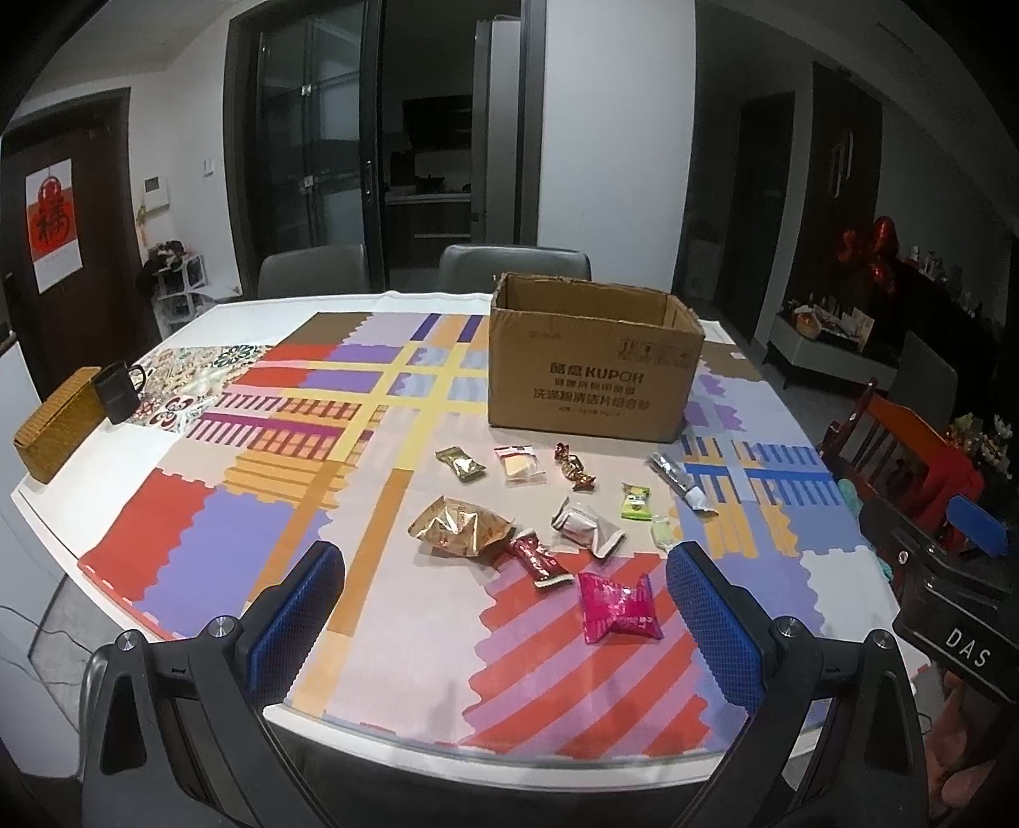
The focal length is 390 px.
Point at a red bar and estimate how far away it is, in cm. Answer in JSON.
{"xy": [537, 558], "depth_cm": 31.2}
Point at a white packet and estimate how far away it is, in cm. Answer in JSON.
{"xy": [585, 526], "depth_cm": 32.7}
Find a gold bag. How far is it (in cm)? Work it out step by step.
Position in the image: (458, 526)
Edge pixels: (452, 557), (469, 503)
Apparent size = √((469 - 452)² + (557 - 503)²) = 57 px
True size ≈ 4.9 cm
Depth = focal length · true size / apparent size = 390 · 4.9 / 57 = 33.5 cm
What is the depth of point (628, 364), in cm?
39.6
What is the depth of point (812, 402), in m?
1.930
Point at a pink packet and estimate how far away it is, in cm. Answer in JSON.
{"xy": [617, 606], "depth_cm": 26.4}
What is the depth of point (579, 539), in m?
0.336
